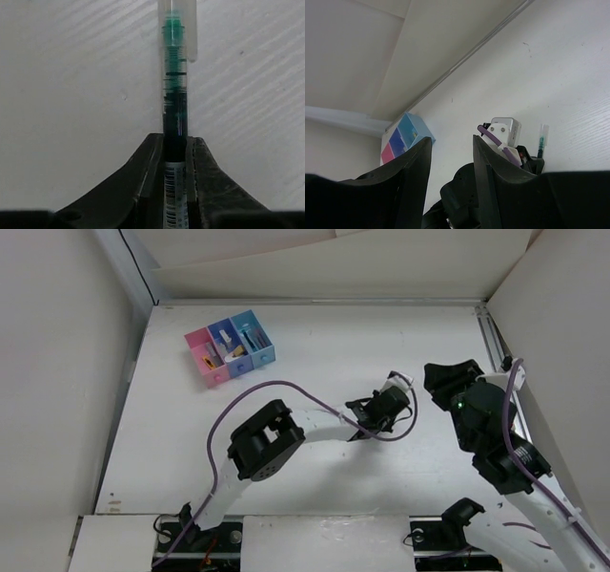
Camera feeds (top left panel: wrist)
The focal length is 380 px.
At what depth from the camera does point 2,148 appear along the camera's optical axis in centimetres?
15.7

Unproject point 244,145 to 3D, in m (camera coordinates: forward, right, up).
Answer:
(0.152, 0.037, -0.012)

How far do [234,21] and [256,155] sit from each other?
5.4 cm

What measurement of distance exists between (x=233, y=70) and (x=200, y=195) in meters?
0.076

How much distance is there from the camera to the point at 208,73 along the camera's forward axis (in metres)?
0.150

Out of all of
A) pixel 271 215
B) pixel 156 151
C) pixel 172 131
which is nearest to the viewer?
pixel 271 215

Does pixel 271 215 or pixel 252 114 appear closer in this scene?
pixel 271 215

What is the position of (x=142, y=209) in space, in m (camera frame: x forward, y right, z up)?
(0.081, -0.002, -0.020)

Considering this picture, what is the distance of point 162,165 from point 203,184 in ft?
0.085

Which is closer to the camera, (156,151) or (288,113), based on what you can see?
(156,151)

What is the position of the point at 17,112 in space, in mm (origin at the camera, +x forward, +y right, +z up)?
(156, -53, 1)

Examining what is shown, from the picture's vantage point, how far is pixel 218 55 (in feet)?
0.491

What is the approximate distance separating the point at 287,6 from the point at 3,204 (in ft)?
0.453

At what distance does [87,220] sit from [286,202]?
0.105 metres

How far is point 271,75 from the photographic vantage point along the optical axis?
14.9cm

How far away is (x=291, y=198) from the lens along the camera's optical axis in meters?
0.152

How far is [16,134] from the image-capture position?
157mm

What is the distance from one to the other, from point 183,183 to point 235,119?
0.106 ft

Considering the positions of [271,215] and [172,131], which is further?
[172,131]

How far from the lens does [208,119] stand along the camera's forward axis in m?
0.152

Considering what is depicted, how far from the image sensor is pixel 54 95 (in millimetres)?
155

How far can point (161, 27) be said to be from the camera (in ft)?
0.490

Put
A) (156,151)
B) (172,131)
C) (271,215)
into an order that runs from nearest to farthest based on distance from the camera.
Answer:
(271,215) → (156,151) → (172,131)
